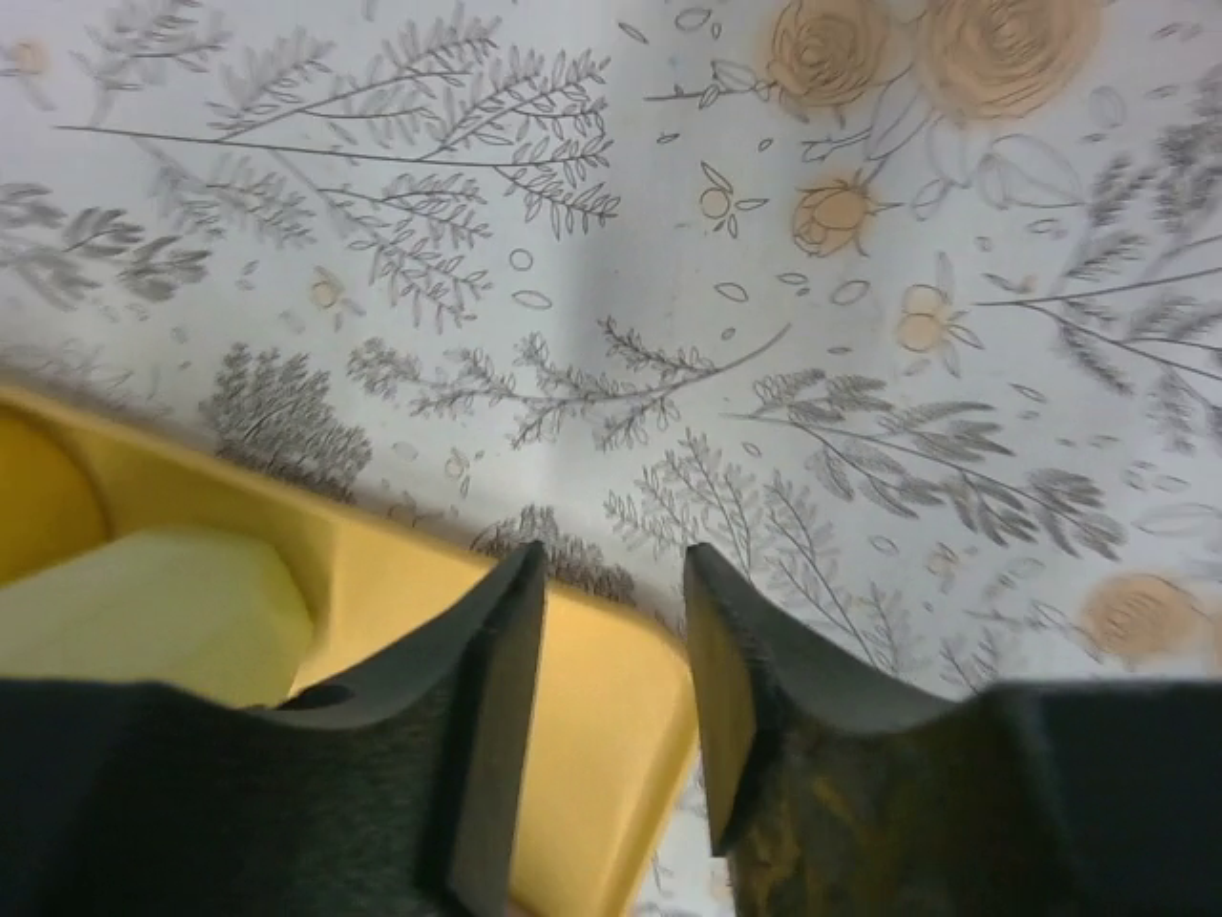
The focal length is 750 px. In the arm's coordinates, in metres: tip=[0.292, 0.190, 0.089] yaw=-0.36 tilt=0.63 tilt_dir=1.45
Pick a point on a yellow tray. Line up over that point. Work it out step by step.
Yellow tray: pixel (613, 730)
Spot straight below the gripper: (661, 465)
Offset right in the image ≈ -0.015 m
Offset up in the image ≈ -0.092 m
Image right, in the arm's axes = (cos(yaw), sin(yaw)) = (cos(-0.36), sin(-0.36)) = (0.936, -0.352)
Image up, in the arm's axes = (-sin(yaw), cos(yaw)) = (0.352, 0.936)
Move = offset right × image right + offset up × image up = -0.015 × (0.936, -0.352) + (-0.092) × (0.352, 0.936) = (-0.046, -0.081) m
Target = tip + move = (0.292, 0.190) + (-0.046, -0.081) = (0.246, 0.109) m
Distance to move = √((-0.046)² + (-0.081)²) = 0.093 m
Lined up before the move (within 0.02 m)? 0.093 ≥ 0.02, so no
